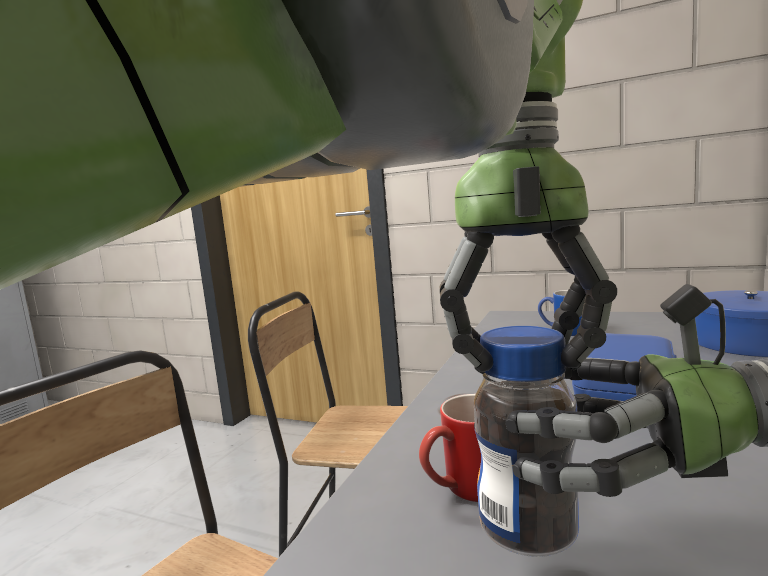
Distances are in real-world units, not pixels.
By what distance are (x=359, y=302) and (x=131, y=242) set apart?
1.337m

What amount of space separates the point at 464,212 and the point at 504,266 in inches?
58.32

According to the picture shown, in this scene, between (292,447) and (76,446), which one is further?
(292,447)

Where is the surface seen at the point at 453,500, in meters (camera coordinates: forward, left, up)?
(0.522, -0.077, -0.237)

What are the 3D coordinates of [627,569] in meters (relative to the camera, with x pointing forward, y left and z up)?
(0.407, -0.211, -0.244)

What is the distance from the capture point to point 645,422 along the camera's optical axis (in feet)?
1.011

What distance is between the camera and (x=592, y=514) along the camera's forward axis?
480 millimetres

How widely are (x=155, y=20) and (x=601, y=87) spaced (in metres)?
1.787

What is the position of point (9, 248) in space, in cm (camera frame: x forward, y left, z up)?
(2.3, 1.8, 0.2)

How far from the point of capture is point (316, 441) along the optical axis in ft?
4.156

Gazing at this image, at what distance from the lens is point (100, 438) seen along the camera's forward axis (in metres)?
0.818

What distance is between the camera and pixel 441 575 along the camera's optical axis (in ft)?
1.372

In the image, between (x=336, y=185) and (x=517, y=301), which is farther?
(x=336, y=185)

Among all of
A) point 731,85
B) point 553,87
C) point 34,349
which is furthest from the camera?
point 34,349

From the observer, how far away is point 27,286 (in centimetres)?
298.2

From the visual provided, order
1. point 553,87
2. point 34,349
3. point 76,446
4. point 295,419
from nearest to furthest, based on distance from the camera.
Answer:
1. point 553,87
2. point 76,446
3. point 295,419
4. point 34,349

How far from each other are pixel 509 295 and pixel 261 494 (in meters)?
1.234

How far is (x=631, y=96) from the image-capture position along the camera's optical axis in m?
1.504

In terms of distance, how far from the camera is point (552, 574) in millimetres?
409

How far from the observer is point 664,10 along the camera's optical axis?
142.9 cm

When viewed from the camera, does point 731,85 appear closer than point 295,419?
Yes

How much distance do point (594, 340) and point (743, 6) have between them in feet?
5.232

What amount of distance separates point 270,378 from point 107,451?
166.5 cm
